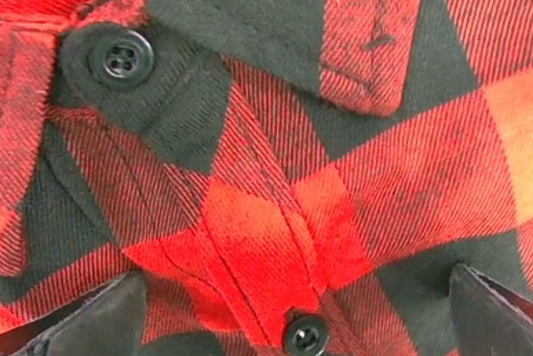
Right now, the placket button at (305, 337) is 16 mm from the gripper tips.
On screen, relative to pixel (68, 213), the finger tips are lower.
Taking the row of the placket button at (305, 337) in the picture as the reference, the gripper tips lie above it.
